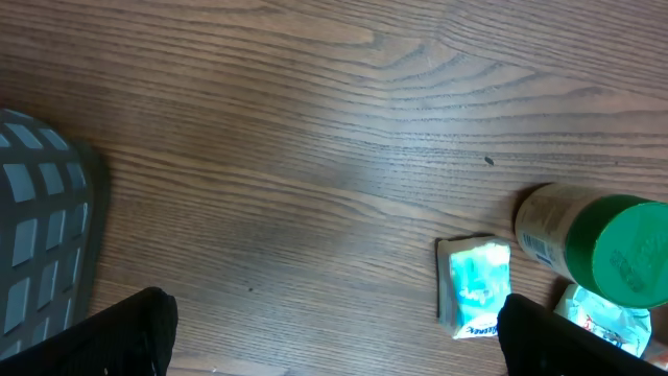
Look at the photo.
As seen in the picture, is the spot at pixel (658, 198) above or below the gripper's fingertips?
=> In the picture, the spot at pixel (658, 198) is above the gripper's fingertips.
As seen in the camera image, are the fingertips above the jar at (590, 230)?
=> No.
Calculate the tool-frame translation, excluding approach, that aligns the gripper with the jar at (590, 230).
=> Go 153 mm to the right and 38 mm down.
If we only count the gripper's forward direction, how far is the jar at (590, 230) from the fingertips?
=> 99 mm along the approach axis.
